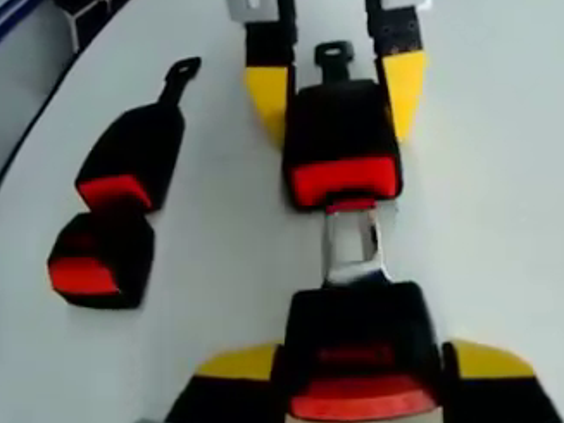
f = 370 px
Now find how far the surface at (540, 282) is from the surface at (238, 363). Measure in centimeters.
Estimated: 12.1 centimeters.
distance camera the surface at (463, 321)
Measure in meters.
Roughly 0.122 meters.
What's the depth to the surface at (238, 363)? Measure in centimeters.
Roughly 9.8 centimeters from the viewpoint.
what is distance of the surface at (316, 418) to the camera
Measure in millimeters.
Roughly 99 millimeters.
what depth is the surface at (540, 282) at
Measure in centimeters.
Around 12.0 centimeters.
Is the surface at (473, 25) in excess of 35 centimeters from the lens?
no
